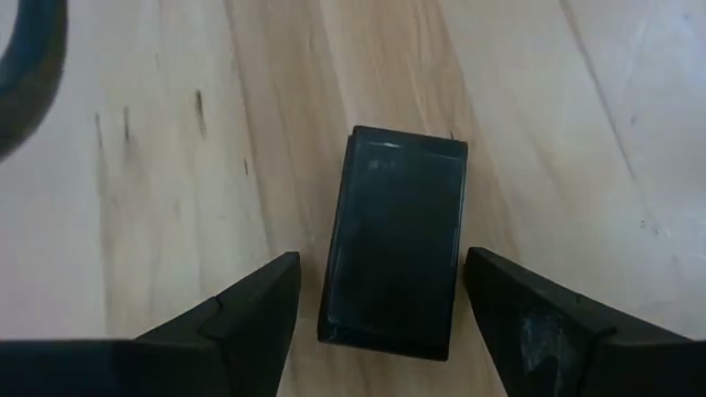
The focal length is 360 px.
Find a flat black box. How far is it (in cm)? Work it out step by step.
Location: (394, 243)
Edges: (381, 351), (414, 134)
Apparent size = √((414 − 381)² + (351 − 134)²) = 219 px
Physical size ≈ 5.9 cm
Distance from the camera = focal length × physical size ÷ apparent size = 360 × 5.9 ÷ 219 = 9.7 cm
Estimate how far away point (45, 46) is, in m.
0.131
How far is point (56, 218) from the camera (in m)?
0.116
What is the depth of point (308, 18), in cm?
13.1
